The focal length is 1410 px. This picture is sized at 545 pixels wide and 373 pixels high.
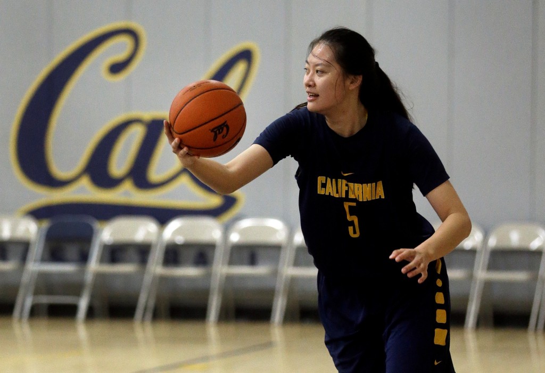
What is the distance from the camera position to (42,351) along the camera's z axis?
34.4 feet

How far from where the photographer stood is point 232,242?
1427 cm

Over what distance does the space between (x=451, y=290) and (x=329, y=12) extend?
127 inches

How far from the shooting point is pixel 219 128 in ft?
15.8

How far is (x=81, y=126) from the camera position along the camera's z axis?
15961mm

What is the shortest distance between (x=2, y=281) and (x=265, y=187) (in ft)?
10.4

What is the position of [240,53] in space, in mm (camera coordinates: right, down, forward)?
(-341, -1430, 15164)

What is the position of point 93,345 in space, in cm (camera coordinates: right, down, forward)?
(-142, 126, 1118)

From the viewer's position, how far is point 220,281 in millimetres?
14289

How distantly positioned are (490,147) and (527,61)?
0.92 meters

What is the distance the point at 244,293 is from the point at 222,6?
3115 mm

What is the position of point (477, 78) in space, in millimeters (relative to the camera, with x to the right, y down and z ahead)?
(2052, -1086, 14117)

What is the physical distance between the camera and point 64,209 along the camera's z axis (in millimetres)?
15844

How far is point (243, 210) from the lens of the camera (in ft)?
49.3

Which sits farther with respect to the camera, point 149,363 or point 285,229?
point 285,229

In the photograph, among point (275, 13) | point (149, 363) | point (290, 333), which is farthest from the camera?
point (275, 13)

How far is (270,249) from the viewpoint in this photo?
14734 mm

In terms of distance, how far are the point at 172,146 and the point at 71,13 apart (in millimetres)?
11650

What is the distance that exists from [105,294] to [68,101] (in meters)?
2.30

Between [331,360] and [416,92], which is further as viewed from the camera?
[416,92]

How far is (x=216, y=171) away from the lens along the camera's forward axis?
184 inches

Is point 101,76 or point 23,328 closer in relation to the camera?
point 23,328

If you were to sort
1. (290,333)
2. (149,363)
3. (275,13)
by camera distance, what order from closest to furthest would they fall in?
1. (149,363)
2. (290,333)
3. (275,13)
